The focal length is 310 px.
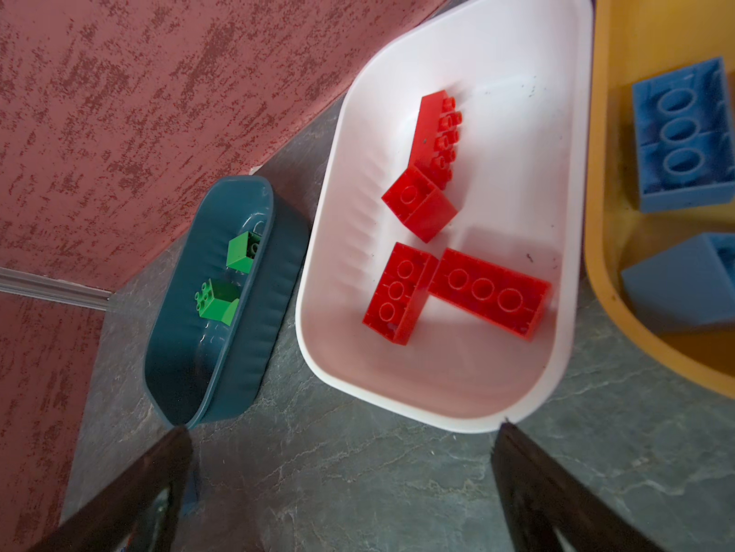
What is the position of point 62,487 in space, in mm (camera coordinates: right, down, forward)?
(-608, 394, 568)

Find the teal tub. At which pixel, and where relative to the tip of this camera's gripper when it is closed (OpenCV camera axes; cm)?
(266, 306), offset (-8.8, -2.1, 19.6)

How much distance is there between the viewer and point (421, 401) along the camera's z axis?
0.171 metres

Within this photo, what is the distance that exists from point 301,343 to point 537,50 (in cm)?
24.2

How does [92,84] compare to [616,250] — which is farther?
[92,84]

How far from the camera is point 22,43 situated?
27.5cm

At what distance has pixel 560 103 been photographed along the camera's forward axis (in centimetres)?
21.9

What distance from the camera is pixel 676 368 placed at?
11.4cm

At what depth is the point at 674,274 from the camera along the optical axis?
14.6cm

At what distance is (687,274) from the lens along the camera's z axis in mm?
142

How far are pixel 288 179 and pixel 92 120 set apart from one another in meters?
0.259

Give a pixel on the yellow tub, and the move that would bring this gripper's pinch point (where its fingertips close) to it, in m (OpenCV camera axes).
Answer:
(609, 143), offset (0.120, -0.105, 0.056)

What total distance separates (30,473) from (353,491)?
72.8cm

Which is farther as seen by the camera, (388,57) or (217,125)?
(217,125)

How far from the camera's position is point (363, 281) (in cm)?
26.9

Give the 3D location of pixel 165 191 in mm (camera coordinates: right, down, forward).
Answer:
(-337, -131, 481)

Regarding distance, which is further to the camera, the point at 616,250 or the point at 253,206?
the point at 253,206

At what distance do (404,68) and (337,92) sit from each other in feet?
0.592

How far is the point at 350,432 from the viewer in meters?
0.248

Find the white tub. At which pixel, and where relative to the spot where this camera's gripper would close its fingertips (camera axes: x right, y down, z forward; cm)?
(499, 120), offset (10.9, -15.9, 14.9)
